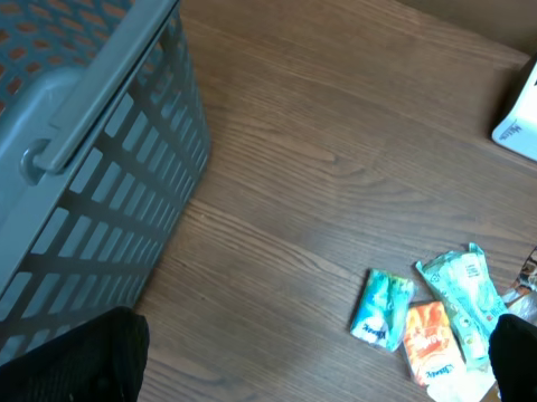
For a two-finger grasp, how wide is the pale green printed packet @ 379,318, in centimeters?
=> about 4.9 centimeters
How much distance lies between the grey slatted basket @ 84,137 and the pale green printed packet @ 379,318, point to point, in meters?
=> about 0.318 meters
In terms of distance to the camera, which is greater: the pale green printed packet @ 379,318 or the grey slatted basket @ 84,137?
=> the pale green printed packet
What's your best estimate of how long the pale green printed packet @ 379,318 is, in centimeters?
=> about 7.5 centimeters
